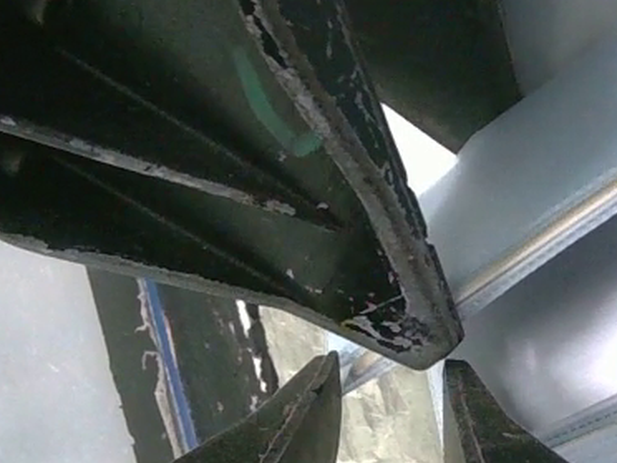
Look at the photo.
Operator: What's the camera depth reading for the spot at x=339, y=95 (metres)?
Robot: 0.088 m
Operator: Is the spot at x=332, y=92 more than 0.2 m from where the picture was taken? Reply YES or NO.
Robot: NO
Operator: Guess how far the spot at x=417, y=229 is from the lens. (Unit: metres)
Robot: 0.105 m
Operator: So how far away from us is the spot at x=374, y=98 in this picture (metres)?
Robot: 0.095 m
